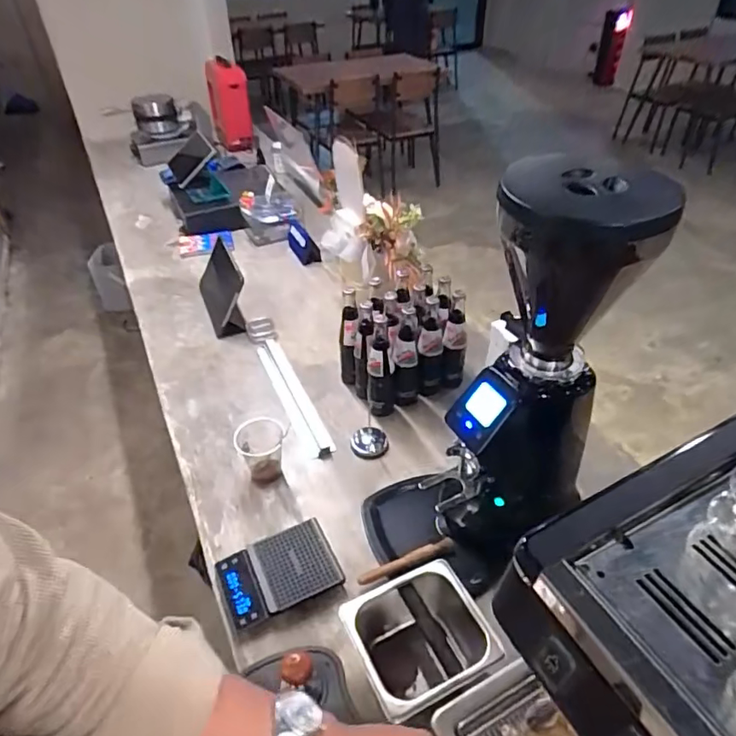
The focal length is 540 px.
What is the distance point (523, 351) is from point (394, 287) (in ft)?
1.485

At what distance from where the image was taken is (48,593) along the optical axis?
1.263 ft

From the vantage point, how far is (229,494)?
1051mm

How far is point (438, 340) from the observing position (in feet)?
3.767

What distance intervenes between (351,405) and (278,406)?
162 millimetres

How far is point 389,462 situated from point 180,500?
1.271m

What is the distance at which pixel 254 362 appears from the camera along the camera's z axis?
134.0 cm

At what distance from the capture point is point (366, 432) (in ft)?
3.735

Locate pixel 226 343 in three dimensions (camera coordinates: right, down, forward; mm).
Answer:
(-369, -64, 1414)

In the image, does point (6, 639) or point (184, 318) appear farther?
point (184, 318)

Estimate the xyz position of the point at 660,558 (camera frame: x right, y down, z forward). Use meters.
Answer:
(0.206, 0.135, 0.382)

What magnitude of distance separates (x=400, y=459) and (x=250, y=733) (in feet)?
2.270

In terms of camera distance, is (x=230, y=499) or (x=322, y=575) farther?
(x=230, y=499)

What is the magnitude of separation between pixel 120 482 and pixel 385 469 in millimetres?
1489

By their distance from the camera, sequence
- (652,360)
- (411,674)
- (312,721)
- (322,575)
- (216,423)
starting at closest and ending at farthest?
1. (312,721)
2. (411,674)
3. (322,575)
4. (216,423)
5. (652,360)

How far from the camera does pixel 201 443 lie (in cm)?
112.3

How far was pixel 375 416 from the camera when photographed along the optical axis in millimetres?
1177

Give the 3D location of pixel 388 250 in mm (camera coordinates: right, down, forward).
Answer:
(50, -281, 1294)

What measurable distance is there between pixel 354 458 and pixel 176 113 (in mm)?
2096

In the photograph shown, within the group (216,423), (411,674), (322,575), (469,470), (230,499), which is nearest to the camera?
(411,674)

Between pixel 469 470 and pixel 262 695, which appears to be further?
pixel 469 470

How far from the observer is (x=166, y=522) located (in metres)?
2.030

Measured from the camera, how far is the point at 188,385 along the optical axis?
1289 millimetres
